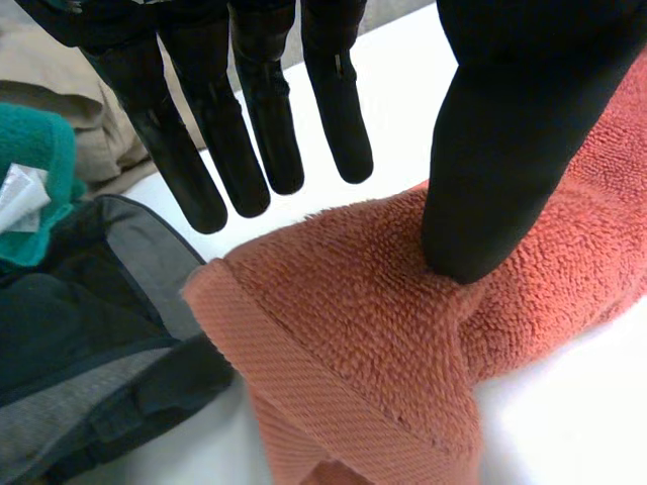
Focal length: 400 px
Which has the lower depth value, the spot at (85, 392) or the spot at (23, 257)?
the spot at (85, 392)
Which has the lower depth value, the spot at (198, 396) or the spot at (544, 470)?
the spot at (544, 470)
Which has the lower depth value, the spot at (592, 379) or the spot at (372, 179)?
the spot at (592, 379)
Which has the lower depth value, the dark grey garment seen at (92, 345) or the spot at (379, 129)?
the dark grey garment seen at (92, 345)
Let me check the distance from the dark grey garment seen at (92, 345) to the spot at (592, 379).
roughly 19.0 cm
